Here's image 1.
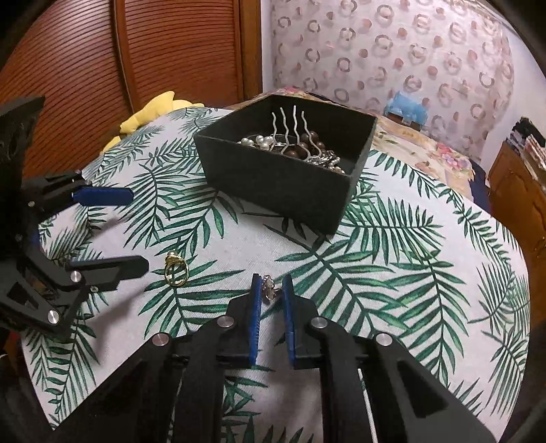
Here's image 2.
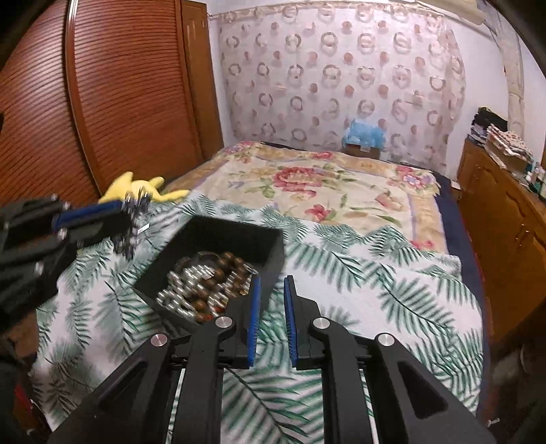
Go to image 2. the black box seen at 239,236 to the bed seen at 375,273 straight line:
18 cm
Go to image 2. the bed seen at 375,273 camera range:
24 cm
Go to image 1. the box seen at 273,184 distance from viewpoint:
15 cm
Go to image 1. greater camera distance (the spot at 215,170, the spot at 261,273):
the spot at 215,170
